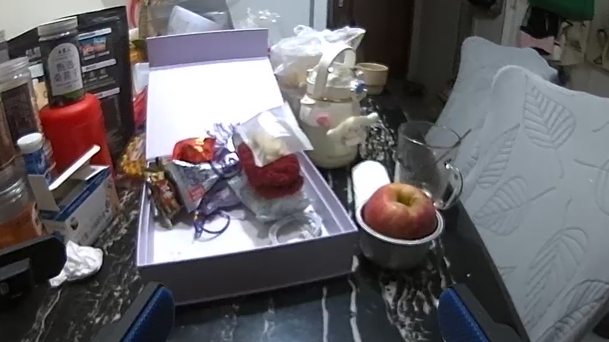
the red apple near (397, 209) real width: 7.7 centimetres
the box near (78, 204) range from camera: 36.9 centimetres
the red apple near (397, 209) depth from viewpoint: 35.6 centimetres
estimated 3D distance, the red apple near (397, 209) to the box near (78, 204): 35.9 centimetres
